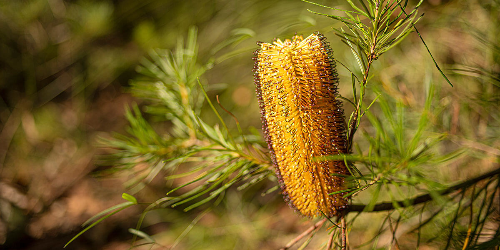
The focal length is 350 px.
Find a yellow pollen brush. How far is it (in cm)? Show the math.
Pixel: (303, 121)
Opposite edges: (290, 40), (318, 214)
Size in the image = sqrt((318 - 290)**2 + (214 - 40)**2) = 176 px
Physical size ~ 12.0 cm
Depth = focal length * physical size / size in the image = 350 * 12.0 / 176 = 23.9 cm
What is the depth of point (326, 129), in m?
0.238
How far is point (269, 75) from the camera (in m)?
0.233
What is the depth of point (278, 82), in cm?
22.8
